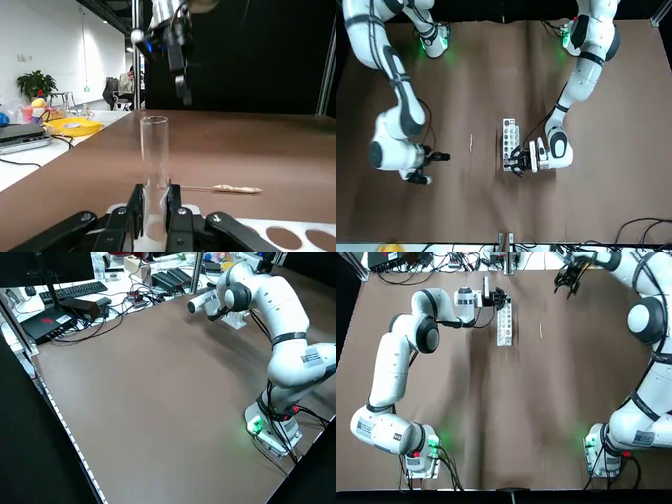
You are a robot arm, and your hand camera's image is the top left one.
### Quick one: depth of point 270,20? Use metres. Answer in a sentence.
The z-distance from the camera to point 270,20 is 1.172m.

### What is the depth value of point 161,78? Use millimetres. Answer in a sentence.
The estimated depth of point 161,78 from the camera is 1316mm.

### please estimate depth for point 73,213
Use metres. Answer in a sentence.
In this image, the depth of point 73,213 is roughly 0.314m.

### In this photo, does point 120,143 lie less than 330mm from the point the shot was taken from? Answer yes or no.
no

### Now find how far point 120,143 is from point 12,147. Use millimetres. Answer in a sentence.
The Euclidean distance from point 12,147 to point 120,143 measures 299mm.

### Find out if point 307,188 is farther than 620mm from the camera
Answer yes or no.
no

